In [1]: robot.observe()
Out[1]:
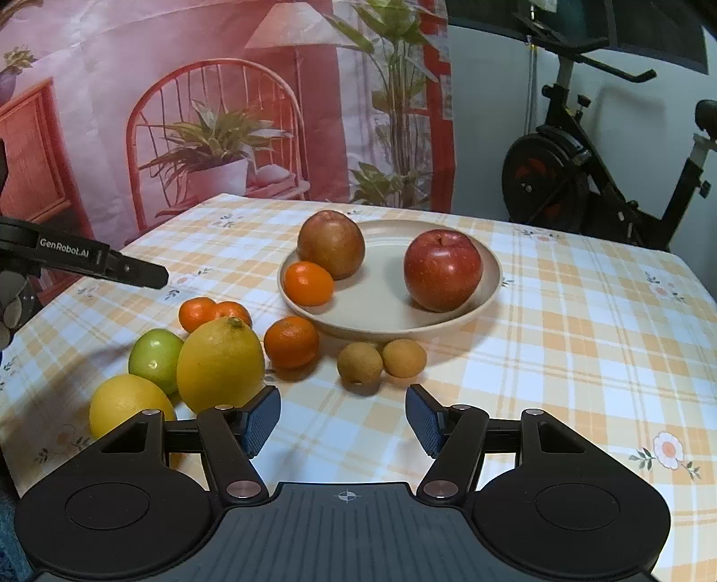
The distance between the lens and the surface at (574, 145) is 85.7 cm.
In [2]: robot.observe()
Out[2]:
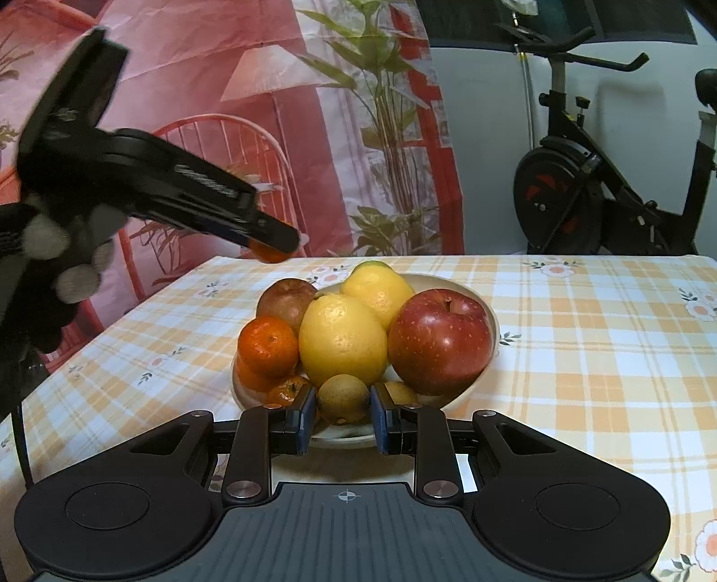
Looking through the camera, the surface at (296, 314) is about 24.0 cm away.
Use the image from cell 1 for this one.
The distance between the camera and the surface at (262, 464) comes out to 17.4 cm.
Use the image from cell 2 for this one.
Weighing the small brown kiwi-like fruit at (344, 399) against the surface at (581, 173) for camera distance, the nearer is the small brown kiwi-like fruit at (344, 399).
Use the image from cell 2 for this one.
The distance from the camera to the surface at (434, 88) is 77.2 cm.
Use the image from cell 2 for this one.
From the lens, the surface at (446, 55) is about 101.1 cm away.
